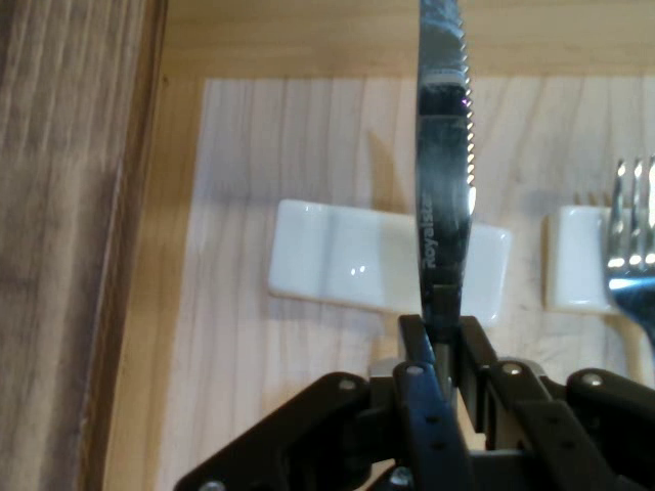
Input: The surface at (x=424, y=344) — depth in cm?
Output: 16.1 cm
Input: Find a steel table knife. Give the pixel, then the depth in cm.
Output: (x=444, y=184), 16.1 cm
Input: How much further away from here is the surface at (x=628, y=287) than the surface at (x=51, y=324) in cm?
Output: 5.3 cm
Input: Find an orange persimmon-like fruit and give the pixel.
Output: Can't see any orange persimmon-like fruit
